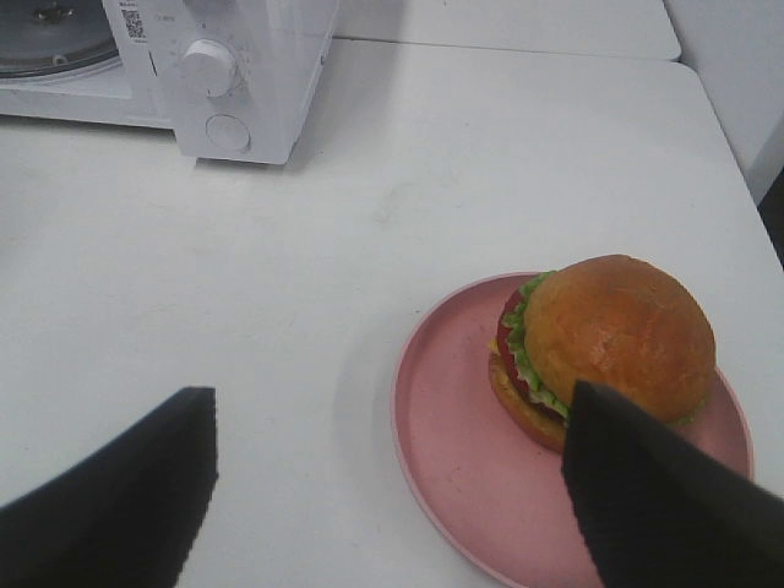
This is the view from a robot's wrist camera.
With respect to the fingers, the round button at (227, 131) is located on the left.
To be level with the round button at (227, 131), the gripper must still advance 40.8cm.
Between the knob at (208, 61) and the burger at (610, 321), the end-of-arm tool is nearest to the burger.
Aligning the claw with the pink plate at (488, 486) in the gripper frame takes 5.9cm right and 17.1cm down.
